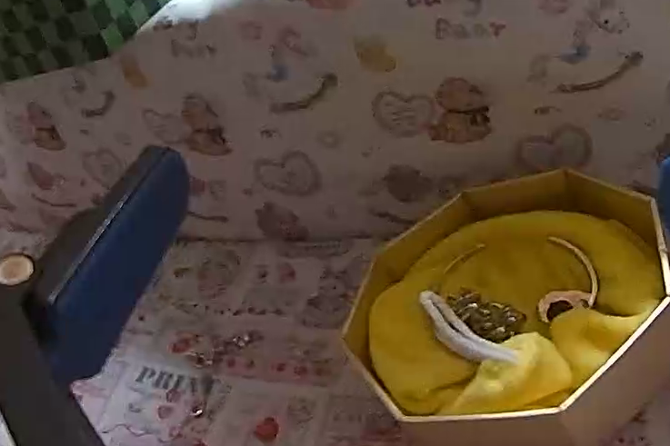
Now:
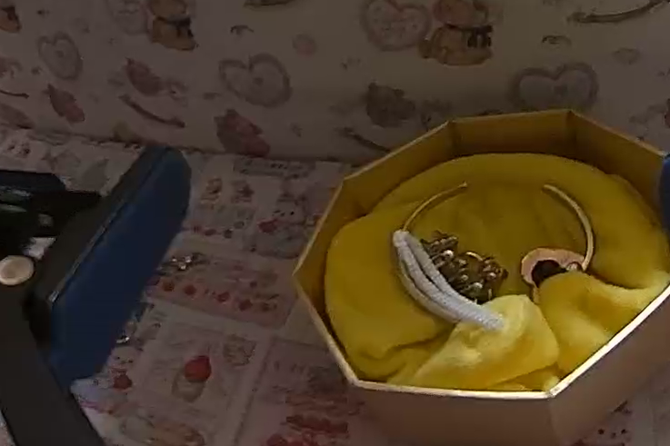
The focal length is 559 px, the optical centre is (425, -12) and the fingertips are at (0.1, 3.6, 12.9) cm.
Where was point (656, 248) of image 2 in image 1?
[649, 280]
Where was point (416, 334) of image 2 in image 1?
[452, 376]
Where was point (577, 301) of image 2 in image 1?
[583, 331]
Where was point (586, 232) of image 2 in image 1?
[590, 273]
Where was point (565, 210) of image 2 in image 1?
[570, 256]
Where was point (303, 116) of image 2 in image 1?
[335, 201]
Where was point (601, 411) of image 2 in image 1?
[617, 421]
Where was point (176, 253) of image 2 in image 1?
[235, 331]
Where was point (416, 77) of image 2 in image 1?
[430, 157]
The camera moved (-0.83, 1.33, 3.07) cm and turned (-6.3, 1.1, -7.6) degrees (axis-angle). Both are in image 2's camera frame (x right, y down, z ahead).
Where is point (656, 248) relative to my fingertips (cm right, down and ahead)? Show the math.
In image 1: (649, 280)
Lens distortion: noticeable, but triangulation still works here
Without the rotation = (649, 280) rotated by (6.3, -1.1, 7.6) degrees = (591, 229)
Parallax in x = 591 - 656 = -65 px
Pixels from centre = 591 - 425 = 166 px
Depth = (focal length × move right - pixels from centre × move ahead) / parallax = (559 × (-0.83) - 166 × 3.07) / (-65) = (-463.97 - 509.62) / (-65) = -973.59 / (-65) = 15.0 cm
Right of the camera ≈ 7.2 cm
Down from the camera ≈ 8.1 cm
From the fingertips = (right, down, depth) - fingertips = (7.2, 8.1, 15.0) - (0.1, 3.6, 12.9) = (7.1, 4.5, 2.1) cm
Between the fingers? no
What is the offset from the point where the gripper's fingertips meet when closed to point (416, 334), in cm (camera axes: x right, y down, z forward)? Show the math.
In image 1: (452, 376)
Lens distortion: too large to triangulate
Estimated depth ≈ 14.9 cm
Right of the camera ≈ -0.3 cm
Down from the camera ≈ 10.7 cm
From the fingertips = (right, down, depth) - fingertips = (-0.3, 10.7, 14.9) - (0.1, 3.6, 12.9) = (-0.4, 7.1, 2.0) cm
Between the fingers? no
